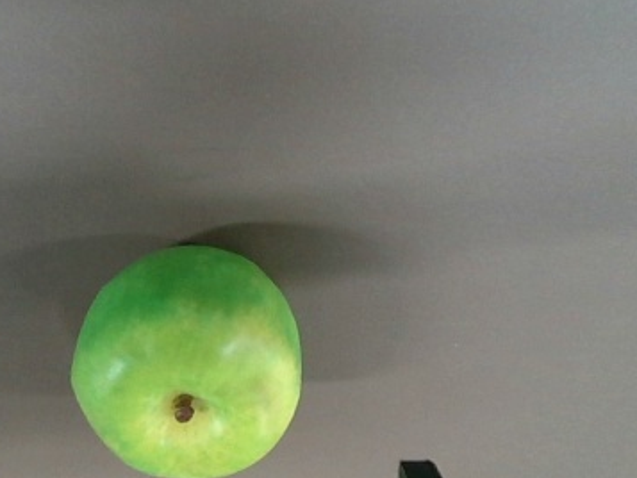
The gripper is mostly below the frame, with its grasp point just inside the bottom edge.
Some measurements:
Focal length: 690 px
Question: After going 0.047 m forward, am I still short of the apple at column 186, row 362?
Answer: Yes

